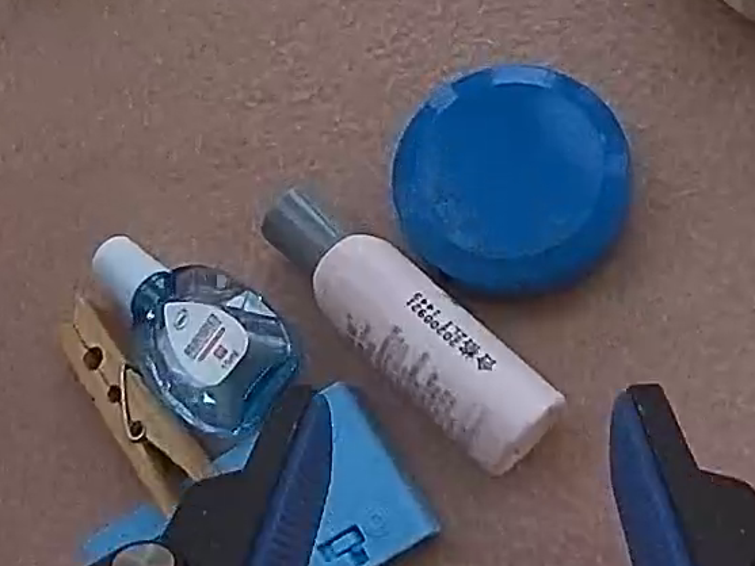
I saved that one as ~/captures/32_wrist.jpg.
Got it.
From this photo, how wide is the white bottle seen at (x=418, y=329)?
0.020 metres
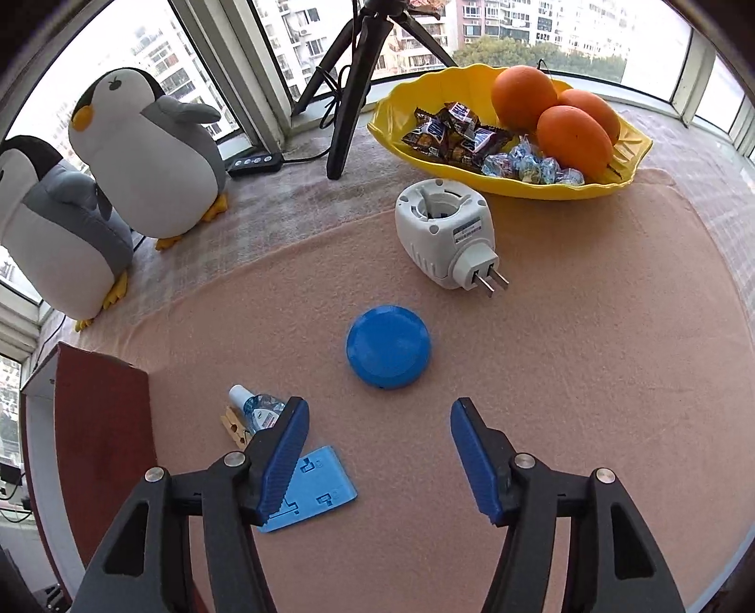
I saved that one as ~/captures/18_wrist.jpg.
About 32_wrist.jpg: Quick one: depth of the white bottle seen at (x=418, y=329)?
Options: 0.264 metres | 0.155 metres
0.155 metres
